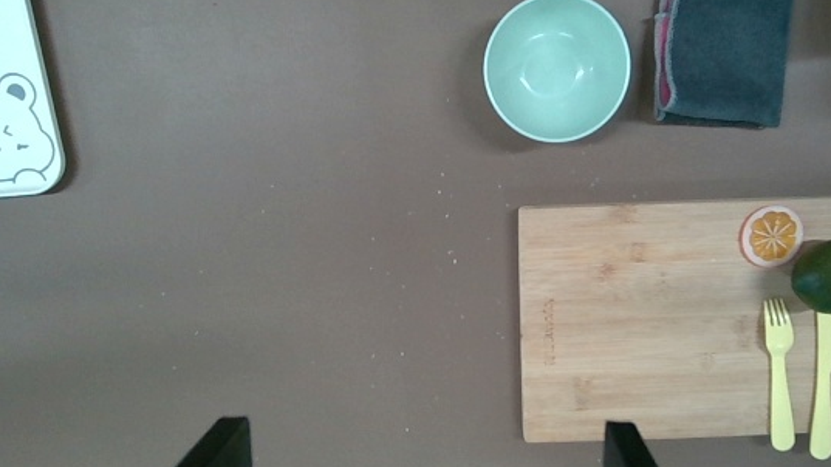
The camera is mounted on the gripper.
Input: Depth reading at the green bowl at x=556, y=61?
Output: approximately 52.7cm
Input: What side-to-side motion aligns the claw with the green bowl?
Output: 8.8cm right
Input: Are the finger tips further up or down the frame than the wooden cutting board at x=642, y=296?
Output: down
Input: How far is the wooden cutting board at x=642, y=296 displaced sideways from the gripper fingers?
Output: 17.6cm right
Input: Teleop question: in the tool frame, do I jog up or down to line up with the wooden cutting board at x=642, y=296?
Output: down
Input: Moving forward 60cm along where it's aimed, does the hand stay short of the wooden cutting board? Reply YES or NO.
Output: NO
